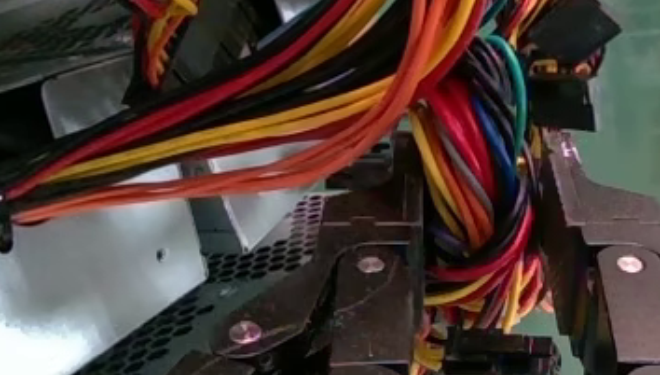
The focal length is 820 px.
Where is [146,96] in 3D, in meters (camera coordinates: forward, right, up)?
(0.176, -0.038, 0.019)

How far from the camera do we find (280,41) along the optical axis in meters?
0.159

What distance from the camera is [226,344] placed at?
0.107m

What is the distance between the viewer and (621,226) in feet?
0.407

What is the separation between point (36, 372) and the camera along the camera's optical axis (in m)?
0.180

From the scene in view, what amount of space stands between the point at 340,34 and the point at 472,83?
27 mm

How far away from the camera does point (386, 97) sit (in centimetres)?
14.5

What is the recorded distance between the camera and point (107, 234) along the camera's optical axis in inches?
7.68

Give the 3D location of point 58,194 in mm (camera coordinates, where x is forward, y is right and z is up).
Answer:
(175, -55, -1)

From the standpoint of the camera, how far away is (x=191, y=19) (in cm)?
17.1

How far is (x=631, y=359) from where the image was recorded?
0.309 ft

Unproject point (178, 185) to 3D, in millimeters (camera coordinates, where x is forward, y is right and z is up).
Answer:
(178, -32, 1)

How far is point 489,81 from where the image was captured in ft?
0.494

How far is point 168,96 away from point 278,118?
0.024m

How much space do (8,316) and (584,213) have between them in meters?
0.117

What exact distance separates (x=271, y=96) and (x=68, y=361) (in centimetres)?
7.6
